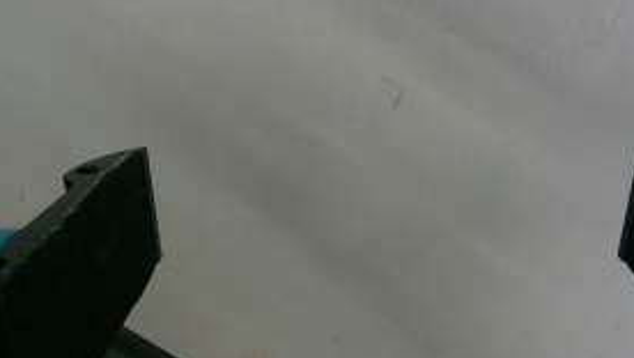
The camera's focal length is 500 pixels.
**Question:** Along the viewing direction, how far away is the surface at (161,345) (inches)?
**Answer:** 5.8 inches, roughly.

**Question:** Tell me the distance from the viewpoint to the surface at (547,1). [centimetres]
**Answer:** The depth is 12.4 centimetres.

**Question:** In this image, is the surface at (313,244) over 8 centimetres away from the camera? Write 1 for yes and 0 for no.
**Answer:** 1

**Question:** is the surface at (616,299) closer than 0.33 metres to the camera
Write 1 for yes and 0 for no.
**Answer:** 1

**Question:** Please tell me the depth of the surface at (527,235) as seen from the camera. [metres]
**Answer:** I'd estimate 0.136 metres.

